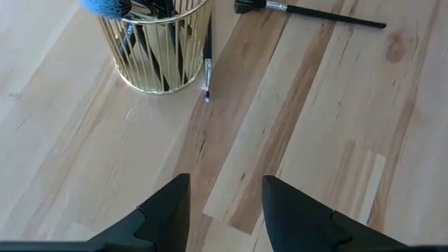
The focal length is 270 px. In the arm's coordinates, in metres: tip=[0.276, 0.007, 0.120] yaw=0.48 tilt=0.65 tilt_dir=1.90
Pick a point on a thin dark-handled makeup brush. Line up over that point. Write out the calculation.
Thin dark-handled makeup brush: at (250, 1)
Where the gripper would land: (203, 207)
Error right in the image ≈ 0.041 m
Error up in the image ≈ 0.187 m
Image right, in the arm's axes = (cos(yaw), sin(yaw)) = (cos(0.48), sin(0.48)) = (0.887, 0.462)
Image up, in the arm's axes = (-sin(yaw), cos(yaw)) = (-0.462, 0.887)
Move = error right × image right + error up × image up = 0.041 × (0.887, 0.462) + 0.187 × (-0.462, 0.887) = (-0.050, 0.185) m
New position = tip + move = (0.276, 0.007) + (-0.050, 0.185) = (0.226, 0.192) m
Distance to move = √((-0.050)² + 0.185²) = 0.192 m
Lined up before the move (within 0.02 m)? 0.192 ≥ 0.02, so no
